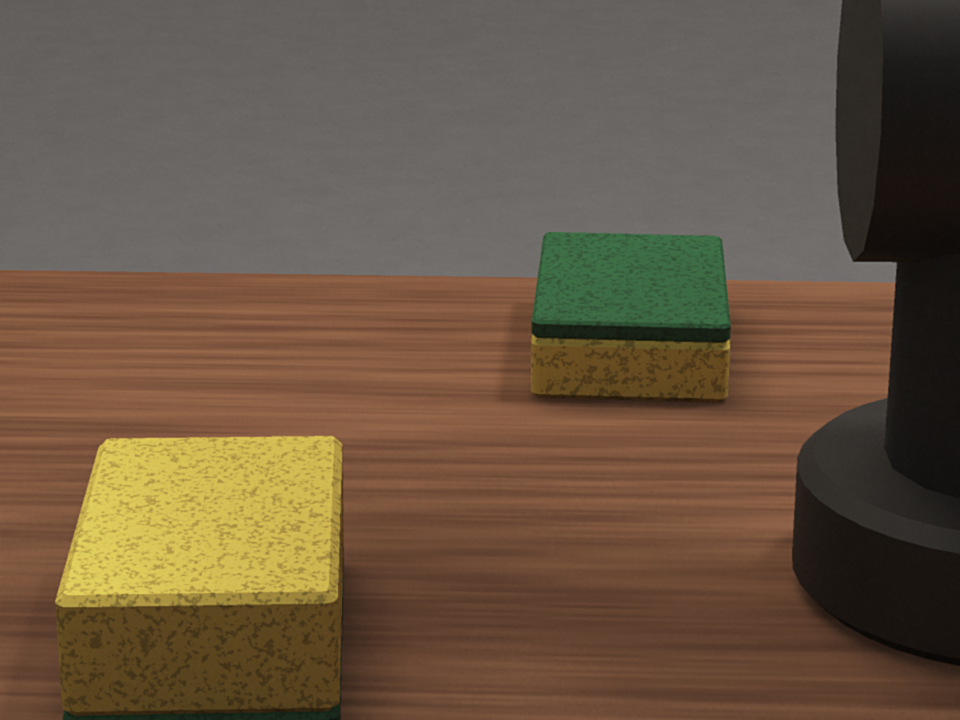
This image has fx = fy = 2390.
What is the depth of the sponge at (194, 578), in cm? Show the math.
Physical span ≈ 6.3 cm
Endpoints: (62, 578), (343, 578)
Span in the image = 343 − 62 = 281 px
Distance from the camera = focal length × physical span ÷ span in the image = 2390 × 6.3 ÷ 281 = 53.6 cm
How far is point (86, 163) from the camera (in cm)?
353.1
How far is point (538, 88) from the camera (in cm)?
398.2
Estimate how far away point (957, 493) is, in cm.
57.9
